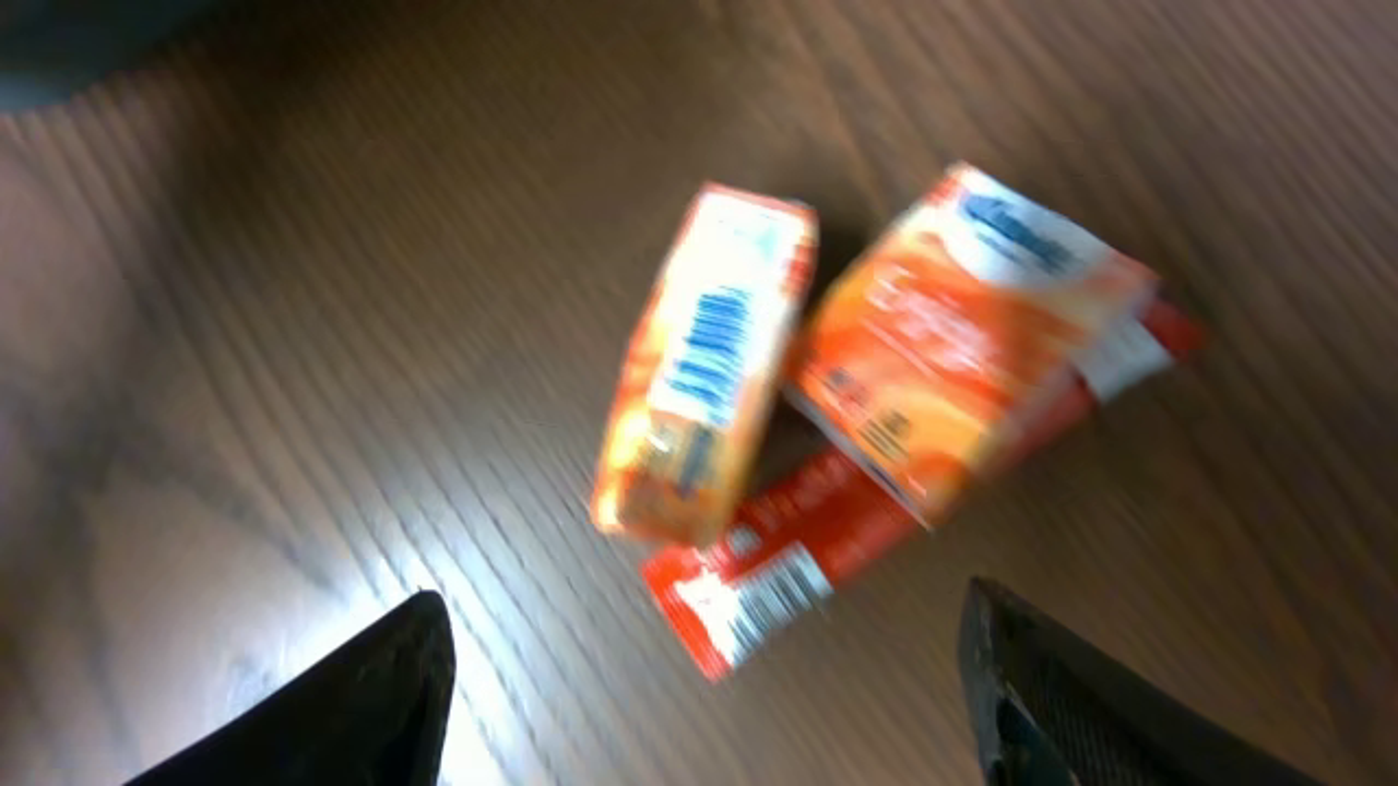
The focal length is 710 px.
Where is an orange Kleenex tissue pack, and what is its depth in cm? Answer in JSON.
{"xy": [964, 315], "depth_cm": 16.0}
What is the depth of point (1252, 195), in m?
0.197
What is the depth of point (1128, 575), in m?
0.186
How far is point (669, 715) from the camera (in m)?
0.184
